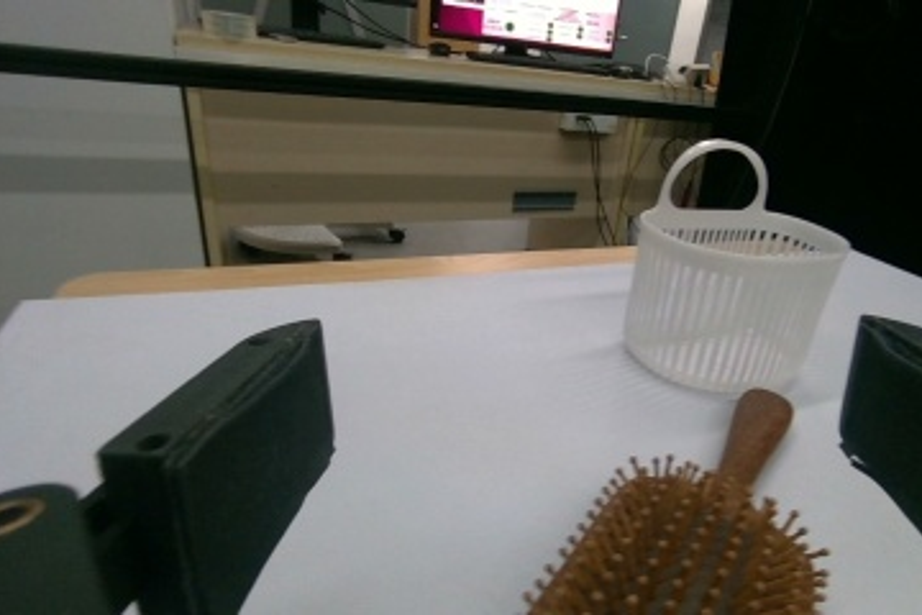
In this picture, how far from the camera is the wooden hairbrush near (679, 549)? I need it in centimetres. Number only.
19
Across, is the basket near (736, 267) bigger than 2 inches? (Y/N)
Y.
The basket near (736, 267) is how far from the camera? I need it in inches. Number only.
12
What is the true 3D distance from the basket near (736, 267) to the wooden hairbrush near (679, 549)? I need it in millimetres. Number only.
168
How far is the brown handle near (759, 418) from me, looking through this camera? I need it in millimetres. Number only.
297
